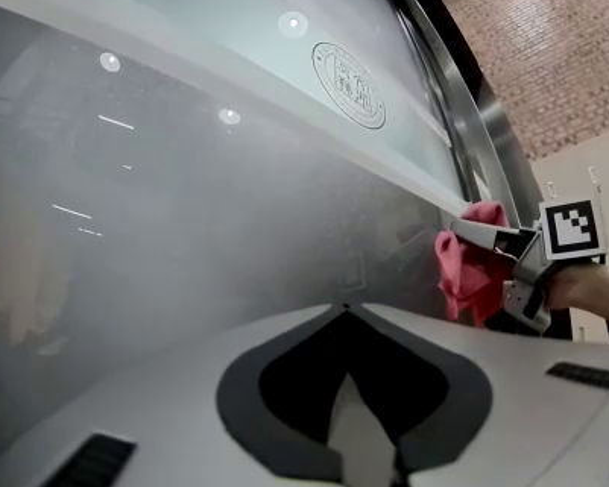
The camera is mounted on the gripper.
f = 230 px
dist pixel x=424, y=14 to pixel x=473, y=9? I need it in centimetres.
About 282.1 centimetres.

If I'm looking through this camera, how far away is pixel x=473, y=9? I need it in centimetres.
About 141.3 centimetres.

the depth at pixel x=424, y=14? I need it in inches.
About 17.8 inches.

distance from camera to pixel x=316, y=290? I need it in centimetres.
About 16.0 centimetres.

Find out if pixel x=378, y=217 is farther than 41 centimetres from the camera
No.

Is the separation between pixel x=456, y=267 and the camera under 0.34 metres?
Yes.

